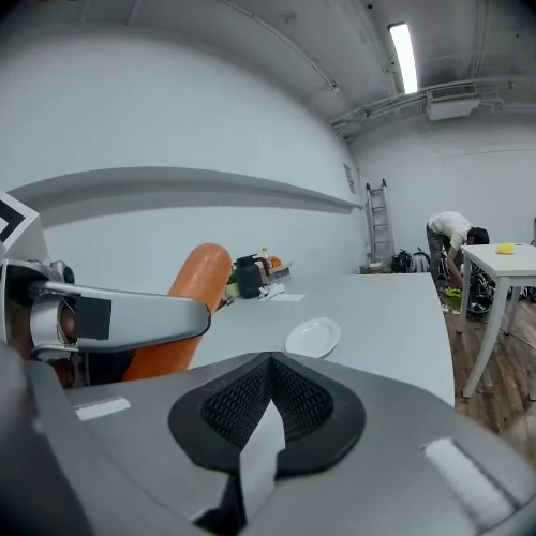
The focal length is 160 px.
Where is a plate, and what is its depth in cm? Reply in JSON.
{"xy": [314, 337], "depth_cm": 38.4}
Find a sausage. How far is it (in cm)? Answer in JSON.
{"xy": [193, 281], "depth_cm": 12.7}
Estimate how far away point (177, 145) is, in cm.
65.3
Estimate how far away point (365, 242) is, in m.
2.888
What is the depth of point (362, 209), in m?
2.780
